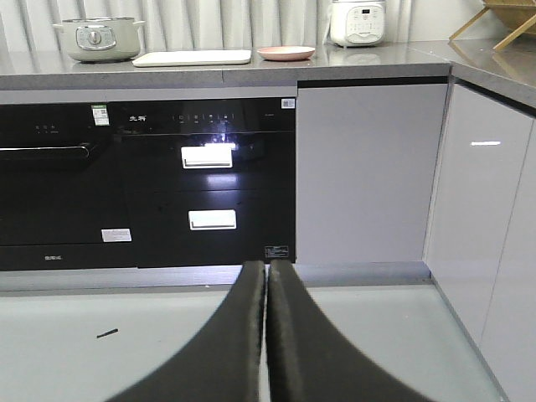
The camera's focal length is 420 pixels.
Operator: Which is the more faraway one, the pink plate or the white appliance at x=358, y=20? Answer in a sentence.
Robot: Of the pair the pink plate and the white appliance at x=358, y=20, the one farther out is the white appliance.
Operator: Give the 3D distance separating the pink plate at x=280, y=54 and the pot at x=109, y=38. No need to be exact. Answer in a sentence.
Robot: The segment joining the pink plate at x=280, y=54 and the pot at x=109, y=38 has a length of 0.6 meters.
